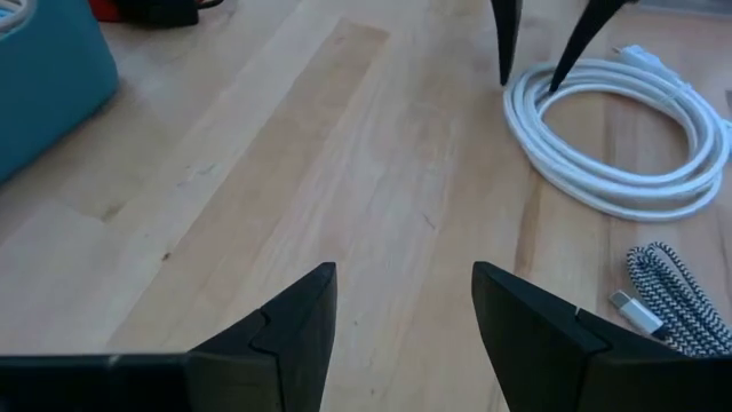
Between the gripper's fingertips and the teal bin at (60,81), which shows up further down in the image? The gripper's fingertips are further down in the image.
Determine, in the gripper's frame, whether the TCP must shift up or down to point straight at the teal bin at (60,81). You'd move up.
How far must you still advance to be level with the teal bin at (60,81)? Still 0.145m.
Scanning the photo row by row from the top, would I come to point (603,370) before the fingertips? No.
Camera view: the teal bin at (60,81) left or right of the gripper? The answer is left.
